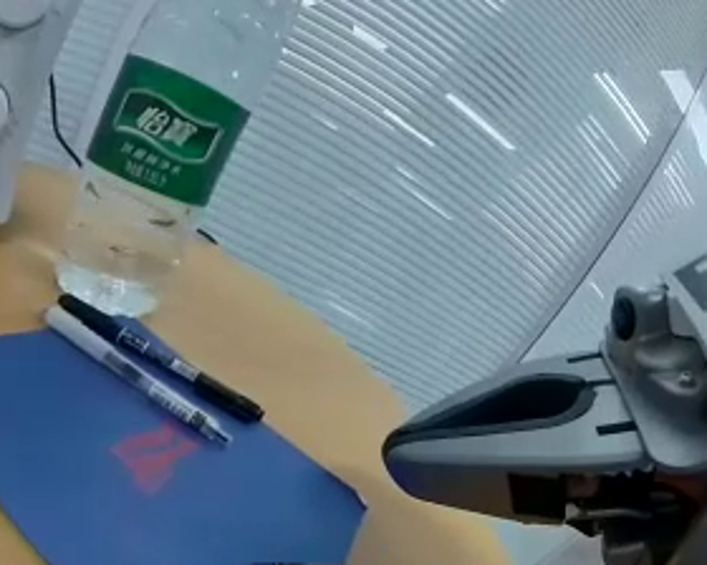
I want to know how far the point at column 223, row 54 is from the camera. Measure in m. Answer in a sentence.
Looking through the camera, the point at column 223, row 54 is about 0.21 metres away.
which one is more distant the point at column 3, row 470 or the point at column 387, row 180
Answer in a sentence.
In terms of distance to the camera, between the point at column 3, row 470 and the point at column 387, row 180 the larger belongs to the point at column 387, row 180.
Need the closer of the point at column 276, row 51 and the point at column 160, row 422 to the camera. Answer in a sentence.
Out of the point at column 276, row 51 and the point at column 160, row 422, closest to the camera is the point at column 160, row 422.
